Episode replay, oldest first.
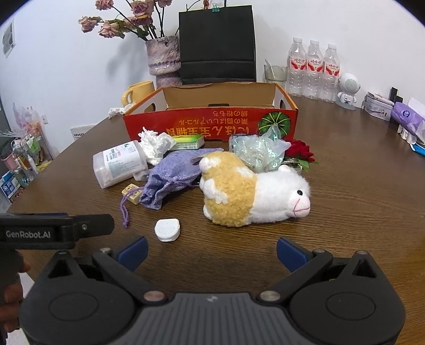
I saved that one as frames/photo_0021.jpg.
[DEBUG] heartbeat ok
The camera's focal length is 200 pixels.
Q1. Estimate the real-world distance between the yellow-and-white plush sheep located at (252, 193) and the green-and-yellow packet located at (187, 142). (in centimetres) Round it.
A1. The distance is about 17 cm.

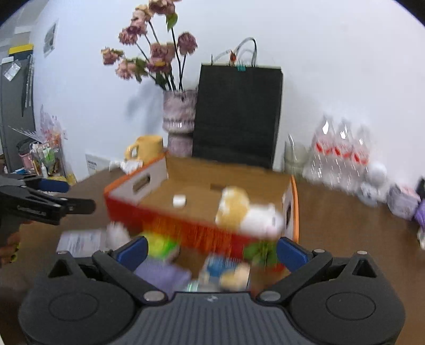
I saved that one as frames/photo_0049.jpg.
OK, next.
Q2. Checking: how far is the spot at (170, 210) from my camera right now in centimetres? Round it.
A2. Close to 41 cm.

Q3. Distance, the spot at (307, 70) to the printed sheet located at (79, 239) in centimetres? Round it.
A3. Looks like 71 cm.

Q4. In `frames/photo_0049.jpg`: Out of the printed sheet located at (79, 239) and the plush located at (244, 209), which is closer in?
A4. The printed sheet, by the look of it.

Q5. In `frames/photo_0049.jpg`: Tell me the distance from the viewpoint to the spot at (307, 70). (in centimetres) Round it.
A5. Looks like 48 cm.

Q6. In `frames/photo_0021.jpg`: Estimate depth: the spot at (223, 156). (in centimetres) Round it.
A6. Maybe 23 cm.

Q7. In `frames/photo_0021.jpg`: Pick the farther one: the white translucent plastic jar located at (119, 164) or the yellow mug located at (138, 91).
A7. The yellow mug is the more distant one.

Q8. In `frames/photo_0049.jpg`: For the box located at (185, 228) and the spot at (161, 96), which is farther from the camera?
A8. The spot at (161, 96), by depth.

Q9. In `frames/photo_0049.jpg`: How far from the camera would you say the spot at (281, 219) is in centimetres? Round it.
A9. 33 cm or so.

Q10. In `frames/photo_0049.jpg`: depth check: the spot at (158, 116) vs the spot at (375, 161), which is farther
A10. My answer is the spot at (158, 116).

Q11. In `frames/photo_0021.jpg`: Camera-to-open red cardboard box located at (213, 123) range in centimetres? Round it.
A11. That's 34 cm.

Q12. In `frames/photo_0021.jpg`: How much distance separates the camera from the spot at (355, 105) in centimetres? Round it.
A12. That's 57 cm.

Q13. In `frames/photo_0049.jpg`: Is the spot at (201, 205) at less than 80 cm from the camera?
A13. Yes.

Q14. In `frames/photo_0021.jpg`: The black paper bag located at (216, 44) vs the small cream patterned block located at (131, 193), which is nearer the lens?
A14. That's the small cream patterned block.

